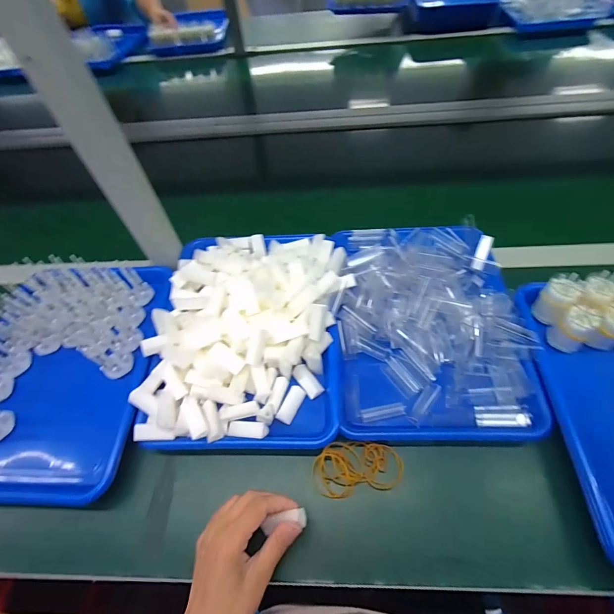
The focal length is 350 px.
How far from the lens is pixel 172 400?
1.364 ft

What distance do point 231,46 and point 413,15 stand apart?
59.2 centimetres

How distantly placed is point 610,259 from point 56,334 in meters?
1.127

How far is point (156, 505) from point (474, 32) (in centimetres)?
152.9

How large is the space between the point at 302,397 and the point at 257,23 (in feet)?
6.120

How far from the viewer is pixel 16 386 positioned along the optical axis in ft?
1.574

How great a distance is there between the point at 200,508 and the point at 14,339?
1.216ft

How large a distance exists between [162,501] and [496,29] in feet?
5.024

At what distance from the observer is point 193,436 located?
38.2cm

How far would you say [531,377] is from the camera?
418 millimetres

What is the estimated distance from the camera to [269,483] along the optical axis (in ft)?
1.392

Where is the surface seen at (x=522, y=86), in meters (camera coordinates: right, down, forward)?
(0.965, -0.985, 1.549)

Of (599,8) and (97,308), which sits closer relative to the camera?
(97,308)

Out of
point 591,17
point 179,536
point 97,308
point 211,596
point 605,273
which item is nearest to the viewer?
point 211,596

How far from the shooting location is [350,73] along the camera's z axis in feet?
4.112

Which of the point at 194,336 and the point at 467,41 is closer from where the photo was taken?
the point at 194,336

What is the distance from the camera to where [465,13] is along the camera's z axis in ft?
3.607

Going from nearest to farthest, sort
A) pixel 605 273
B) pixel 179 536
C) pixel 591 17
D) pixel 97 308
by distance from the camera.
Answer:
pixel 179 536 < pixel 605 273 < pixel 97 308 < pixel 591 17

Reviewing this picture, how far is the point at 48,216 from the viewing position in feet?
3.836

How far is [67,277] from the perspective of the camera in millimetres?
517

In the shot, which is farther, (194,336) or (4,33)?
(194,336)

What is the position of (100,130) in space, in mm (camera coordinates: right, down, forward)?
(-236, -202, 396)

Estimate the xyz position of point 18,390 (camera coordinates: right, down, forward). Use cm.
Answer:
(-40.2, 11.7, 48.3)
